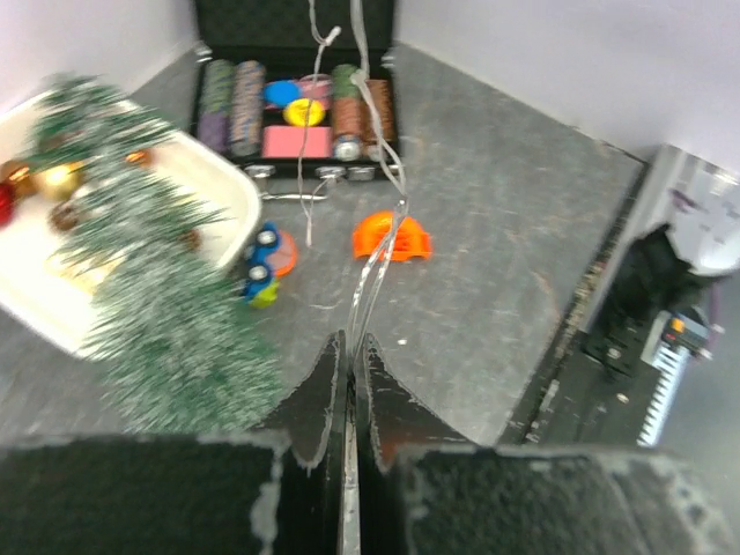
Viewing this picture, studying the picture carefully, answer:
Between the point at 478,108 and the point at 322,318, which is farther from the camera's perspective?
the point at 478,108

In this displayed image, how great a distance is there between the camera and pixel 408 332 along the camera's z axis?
0.616 meters

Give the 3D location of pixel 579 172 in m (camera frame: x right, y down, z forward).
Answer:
(0.315, -0.157, 0.758)

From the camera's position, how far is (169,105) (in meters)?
0.749

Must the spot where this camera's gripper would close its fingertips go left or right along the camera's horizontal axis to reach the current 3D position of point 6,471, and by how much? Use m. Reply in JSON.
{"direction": "left", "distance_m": 0.018}

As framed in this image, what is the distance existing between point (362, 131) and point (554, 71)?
34.4 cm

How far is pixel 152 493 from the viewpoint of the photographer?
30mm

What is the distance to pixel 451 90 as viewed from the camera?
81.3 centimetres

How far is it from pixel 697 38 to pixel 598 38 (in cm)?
12.5

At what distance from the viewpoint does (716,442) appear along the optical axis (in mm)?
586

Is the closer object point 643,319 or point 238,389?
point 238,389

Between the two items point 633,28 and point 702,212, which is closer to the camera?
point 702,212

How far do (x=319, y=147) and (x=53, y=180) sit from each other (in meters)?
0.342

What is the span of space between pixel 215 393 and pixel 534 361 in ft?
1.378

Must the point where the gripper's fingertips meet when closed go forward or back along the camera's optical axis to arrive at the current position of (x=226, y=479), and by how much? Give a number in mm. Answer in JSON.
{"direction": "back", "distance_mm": 118}

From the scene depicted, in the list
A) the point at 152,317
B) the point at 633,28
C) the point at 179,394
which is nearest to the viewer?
the point at 152,317

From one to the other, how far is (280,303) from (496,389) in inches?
11.01

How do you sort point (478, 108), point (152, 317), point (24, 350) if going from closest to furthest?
point (152, 317)
point (24, 350)
point (478, 108)

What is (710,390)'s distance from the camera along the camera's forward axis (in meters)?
0.615

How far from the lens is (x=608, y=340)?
0.622 meters

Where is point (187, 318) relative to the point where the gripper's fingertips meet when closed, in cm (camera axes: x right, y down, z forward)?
(-9.8, 0.4, 13.3)

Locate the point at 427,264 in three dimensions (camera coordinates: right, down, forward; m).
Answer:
(0.075, -0.017, 0.662)

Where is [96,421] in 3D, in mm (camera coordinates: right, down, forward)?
(-298, 157, 536)

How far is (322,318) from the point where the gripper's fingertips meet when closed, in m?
0.469

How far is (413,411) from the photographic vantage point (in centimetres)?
8.7

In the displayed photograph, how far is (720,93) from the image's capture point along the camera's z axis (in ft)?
2.304

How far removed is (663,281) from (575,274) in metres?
0.141
